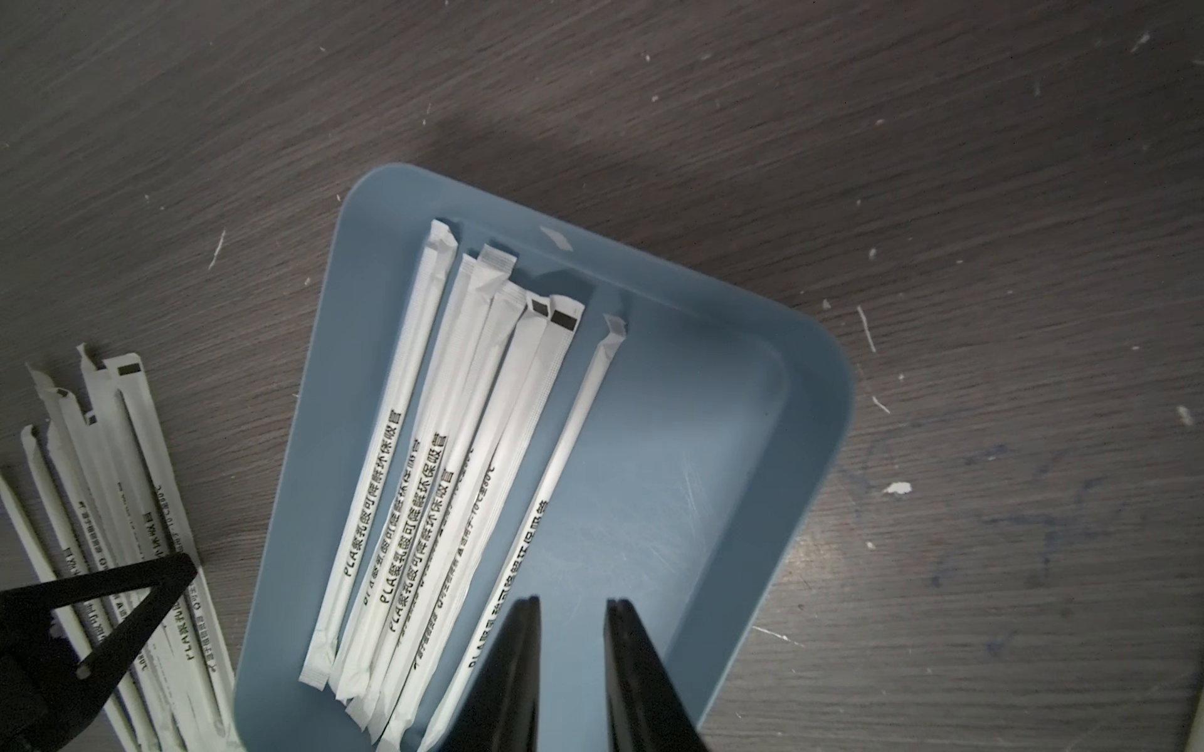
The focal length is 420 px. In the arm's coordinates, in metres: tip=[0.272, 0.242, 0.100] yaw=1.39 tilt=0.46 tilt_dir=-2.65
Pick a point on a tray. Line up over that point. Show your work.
Tray: at (717, 424)
Going straight down, the gripper lands at: (648, 486)
Gap right in the image: about 0.027 m
Gap up in the image: about 0.026 m
Image right, in the arm's axes = (cos(yaw), sin(yaw)) = (cos(1.39), sin(1.39)) = (0.180, 0.984)
Image up, in the arm's axes = (-sin(yaw), cos(yaw)) = (-0.984, 0.180)
Move = gap right * image right + gap up * image up = 0.027 * (0.180, 0.984) + 0.026 * (-0.984, 0.180) = (-0.021, 0.031) m
Target = tip + move = (0.272, 0.242) + (-0.021, 0.031) = (0.251, 0.273) m
Distance to move = sqrt((-0.021)^2 + 0.031^2) = 0.037 m
Lined up to begin with (within 0.02 m)? 0.037 >= 0.02, so no
